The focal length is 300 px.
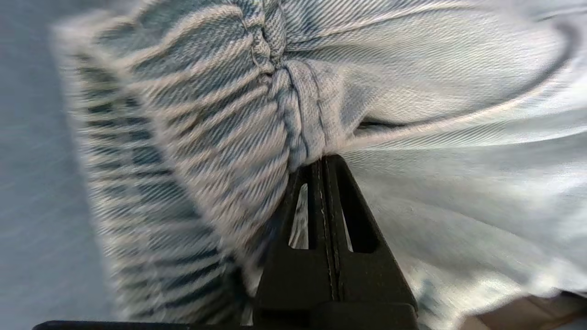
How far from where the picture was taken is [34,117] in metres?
0.103

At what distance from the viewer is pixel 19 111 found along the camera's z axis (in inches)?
4.03

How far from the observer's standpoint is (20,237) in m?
0.112

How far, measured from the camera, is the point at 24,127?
4.09 inches
